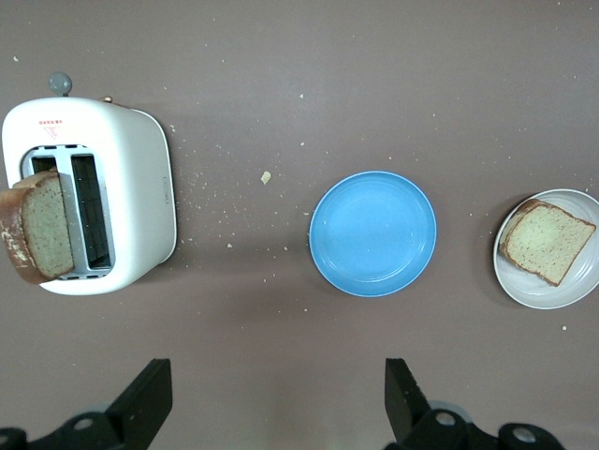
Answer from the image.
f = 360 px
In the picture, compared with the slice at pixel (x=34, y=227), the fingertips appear lower.
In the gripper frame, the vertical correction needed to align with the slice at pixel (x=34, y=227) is 48 mm up.
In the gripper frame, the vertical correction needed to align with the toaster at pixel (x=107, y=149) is 128 mm up.
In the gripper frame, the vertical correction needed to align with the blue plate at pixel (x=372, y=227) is 29 mm up.
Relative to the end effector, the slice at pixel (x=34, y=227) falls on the left.
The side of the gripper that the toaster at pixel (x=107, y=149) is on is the left.
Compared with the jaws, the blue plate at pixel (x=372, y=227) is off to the right.
